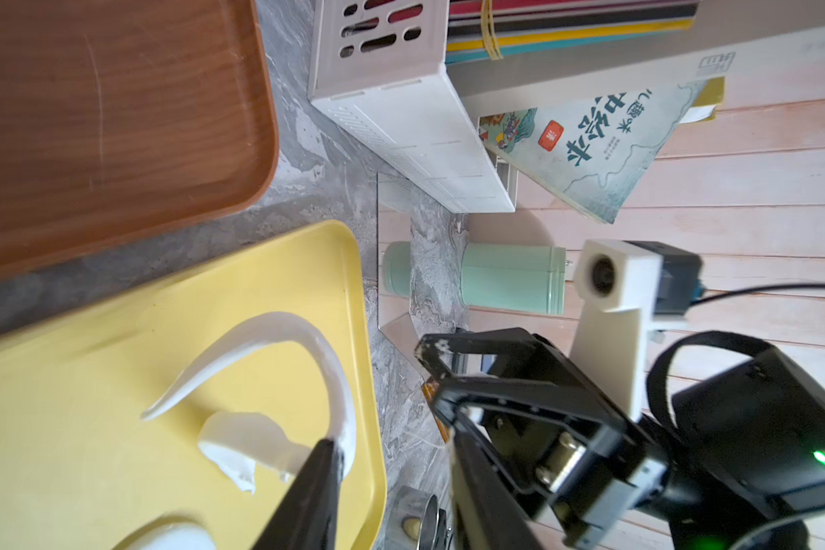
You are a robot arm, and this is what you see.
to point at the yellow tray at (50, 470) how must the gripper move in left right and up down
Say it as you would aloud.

eleven centimetres to the left / two centimetres down

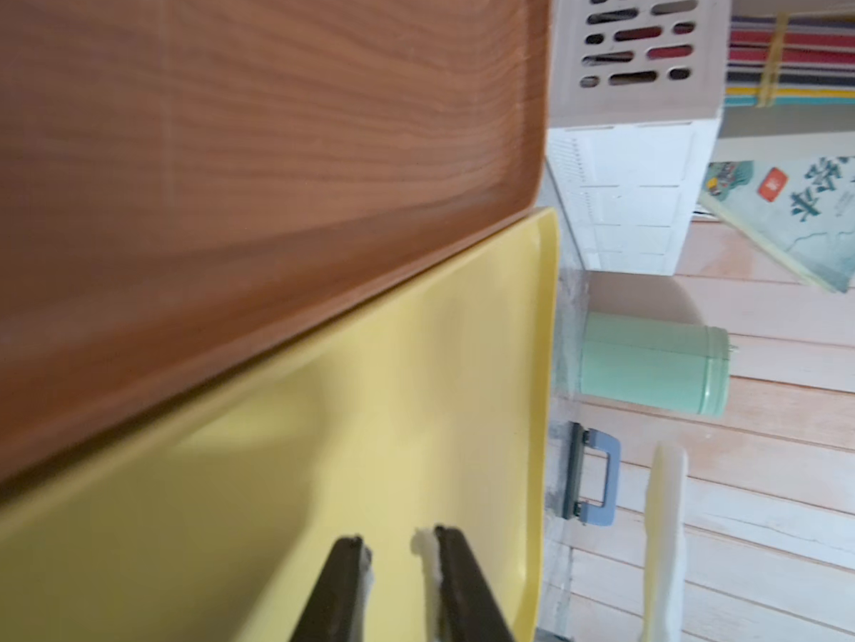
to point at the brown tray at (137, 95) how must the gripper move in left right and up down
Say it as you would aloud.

three centimetres to the left / eight centimetres up

